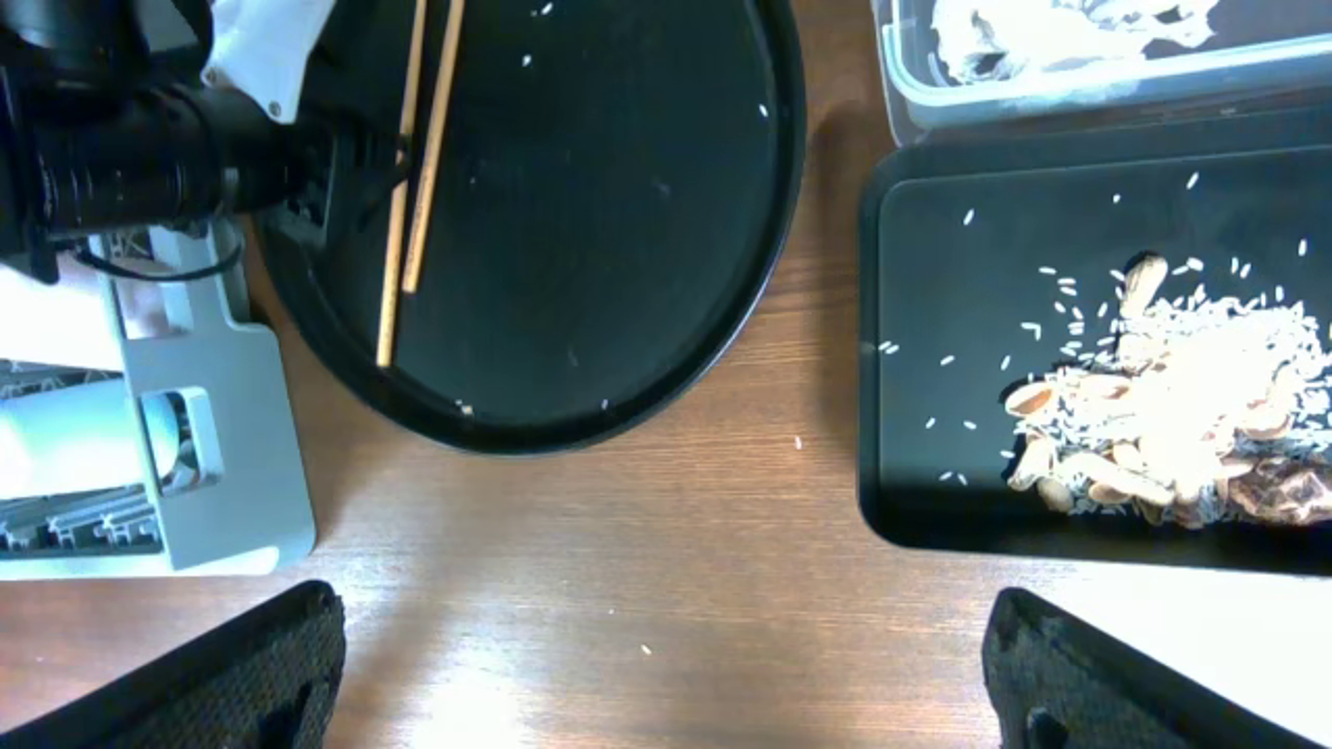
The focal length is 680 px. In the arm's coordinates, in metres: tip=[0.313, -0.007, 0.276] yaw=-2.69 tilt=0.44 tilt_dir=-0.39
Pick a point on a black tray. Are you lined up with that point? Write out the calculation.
Black tray: at (621, 165)
Spot straight below the gripper: (820, 386)
Error right in the image ≈ -0.114 m
Error up in the image ≈ 0.123 m
Image right, in the arm's axes = (cos(yaw), sin(yaw)) = (cos(-2.69), sin(-2.69)) = (-0.900, -0.436)
Image up, in the arm's axes = (-sin(yaw), cos(yaw)) = (0.436, -0.900)
Move = error right * image right + error up * image up = -0.114 * (-0.900, -0.436) + 0.123 * (0.436, -0.900) = (0.156, -0.061) m
Goal = tip + move = (0.313, -0.007) + (0.156, -0.061) = (0.469, -0.068) m
Length of the move = sqrt(0.156^2 + (-0.061)^2) = 0.168 m
Lined up (within 0.02 m)? 0.168 >= 0.02, so no
